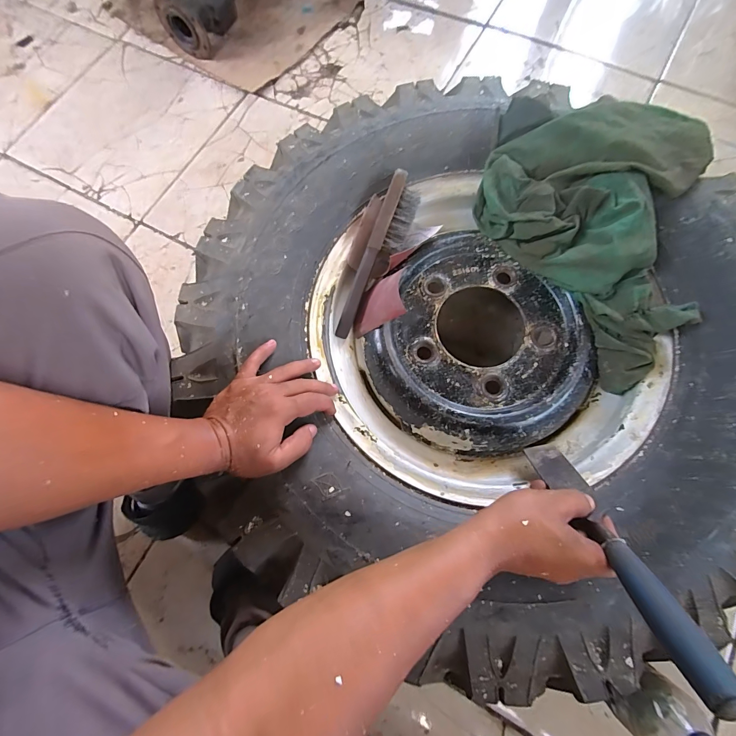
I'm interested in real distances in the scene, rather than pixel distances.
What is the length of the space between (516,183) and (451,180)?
9.8 cm

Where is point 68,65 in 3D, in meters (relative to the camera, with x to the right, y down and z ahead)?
(-0.752, -0.760, 0.892)

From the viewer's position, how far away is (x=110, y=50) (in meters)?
0.89

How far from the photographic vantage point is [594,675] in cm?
32.9

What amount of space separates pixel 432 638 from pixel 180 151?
0.97 m

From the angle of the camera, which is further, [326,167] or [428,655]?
[326,167]

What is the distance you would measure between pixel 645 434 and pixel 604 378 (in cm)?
7.7

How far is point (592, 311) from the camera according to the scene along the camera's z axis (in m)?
0.43

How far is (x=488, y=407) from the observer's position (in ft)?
1.46

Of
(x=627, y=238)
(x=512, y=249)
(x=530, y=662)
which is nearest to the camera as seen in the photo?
(x=530, y=662)

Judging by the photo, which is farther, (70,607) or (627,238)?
(627,238)

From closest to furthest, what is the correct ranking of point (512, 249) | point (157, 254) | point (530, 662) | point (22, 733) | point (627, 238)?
point (22, 733) < point (530, 662) < point (627, 238) < point (512, 249) < point (157, 254)

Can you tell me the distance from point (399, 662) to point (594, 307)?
0.42 meters

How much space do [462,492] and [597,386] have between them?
23.7 cm

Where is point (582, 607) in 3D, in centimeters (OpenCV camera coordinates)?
(20.1, 22.4, 33.4)

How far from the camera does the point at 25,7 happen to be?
0.95m

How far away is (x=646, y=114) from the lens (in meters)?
0.47

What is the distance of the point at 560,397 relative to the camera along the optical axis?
43.0 cm

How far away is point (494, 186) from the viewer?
18.21 inches

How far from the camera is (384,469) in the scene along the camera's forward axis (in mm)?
404

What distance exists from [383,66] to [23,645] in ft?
3.58

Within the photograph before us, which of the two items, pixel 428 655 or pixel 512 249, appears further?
pixel 512 249

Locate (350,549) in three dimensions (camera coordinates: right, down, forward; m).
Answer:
(-0.017, 0.181, 0.354)
